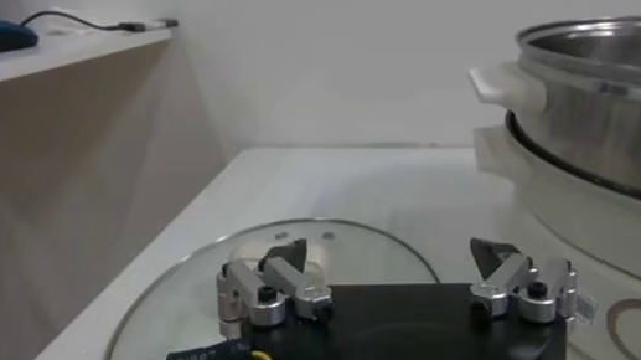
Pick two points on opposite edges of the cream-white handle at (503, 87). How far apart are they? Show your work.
Real size ~ 4.9 cm
Endpoints: (474, 87), (544, 87)
Size in the image = 544 - 474 = 70 px
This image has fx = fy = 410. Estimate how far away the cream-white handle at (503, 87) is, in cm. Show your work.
Depth = focal length * real size / size in the image = 410 * 4.9 / 70 = 28.7 cm
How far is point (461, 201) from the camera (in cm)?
52.3
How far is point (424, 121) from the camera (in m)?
0.676
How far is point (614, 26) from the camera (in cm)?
39.5
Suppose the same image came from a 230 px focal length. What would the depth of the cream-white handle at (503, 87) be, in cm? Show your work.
Depth = focal length * real size / size in the image = 230 * 4.9 / 70 = 16.1 cm
